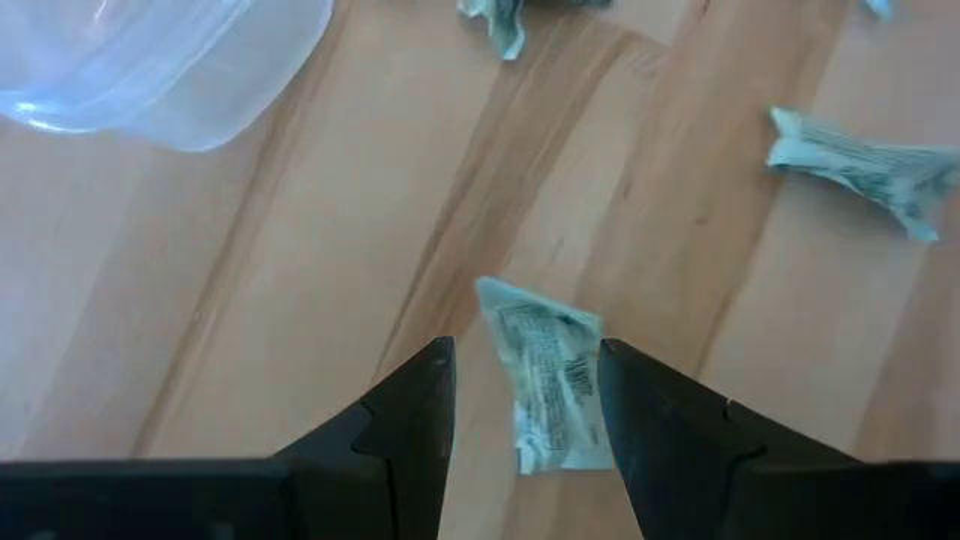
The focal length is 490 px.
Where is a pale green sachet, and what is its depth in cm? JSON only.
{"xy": [545, 332], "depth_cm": 13.4}
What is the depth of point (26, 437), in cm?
13.9
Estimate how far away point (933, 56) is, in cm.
13.3
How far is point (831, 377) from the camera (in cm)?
13.2
